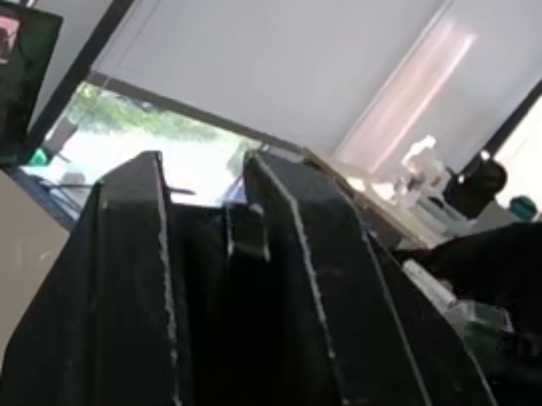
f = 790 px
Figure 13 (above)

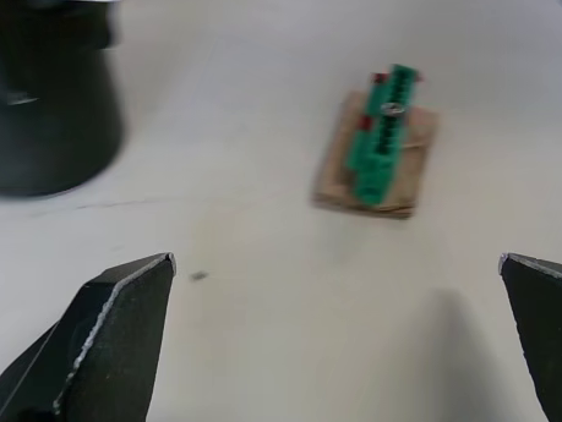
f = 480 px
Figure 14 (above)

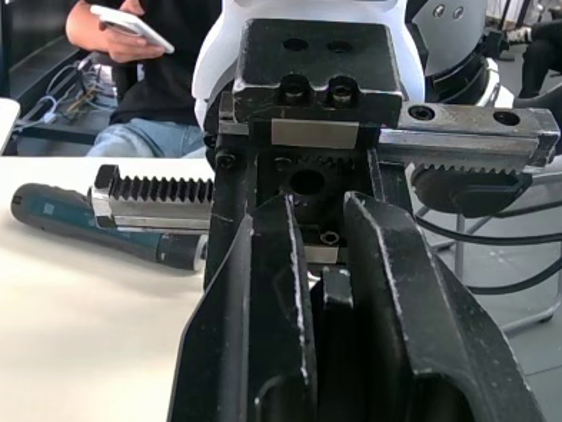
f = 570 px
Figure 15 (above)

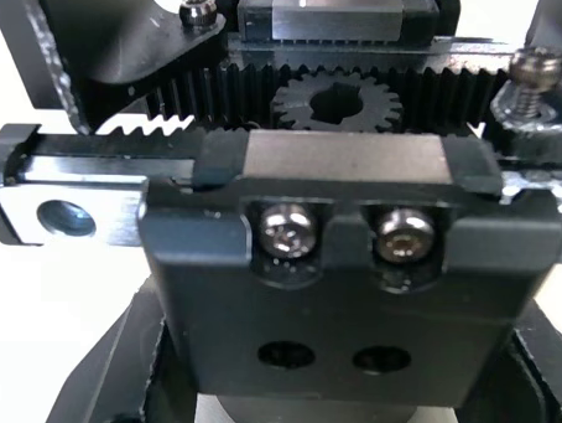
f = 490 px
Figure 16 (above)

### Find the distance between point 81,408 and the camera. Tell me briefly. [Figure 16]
The depth of point 81,408 is 5.7 cm.

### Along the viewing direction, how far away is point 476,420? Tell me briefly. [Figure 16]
Point 476,420 sits 7.2 cm from the camera.

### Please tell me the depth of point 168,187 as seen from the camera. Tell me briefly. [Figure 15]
The picture puts point 168,187 at a depth of 14.3 cm.

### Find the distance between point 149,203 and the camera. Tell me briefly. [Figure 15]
From the lens, point 149,203 is about 14.0 cm away.

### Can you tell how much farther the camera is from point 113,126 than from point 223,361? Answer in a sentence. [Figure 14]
Subtracting the depth of point 223,361 from that of point 113,126 gives 3.5 cm.

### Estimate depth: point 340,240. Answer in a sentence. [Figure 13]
Relative to the camera, point 340,240 sits at a depth of 7.5 cm.

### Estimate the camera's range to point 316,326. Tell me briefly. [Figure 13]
From the lens, point 316,326 is about 6.7 cm away.

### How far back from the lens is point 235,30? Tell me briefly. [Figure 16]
Point 235,30 appears at a camera distance of 8.0 cm.

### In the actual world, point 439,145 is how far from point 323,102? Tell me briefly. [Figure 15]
The distance of point 439,145 from point 323,102 is about 3.1 cm.

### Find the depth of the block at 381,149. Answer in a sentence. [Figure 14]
Relative to the camera, the block at 381,149 sits at a depth of 12.3 cm.

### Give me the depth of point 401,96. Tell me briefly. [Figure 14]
Measured from the camera, point 401,96 is 13.4 cm away.

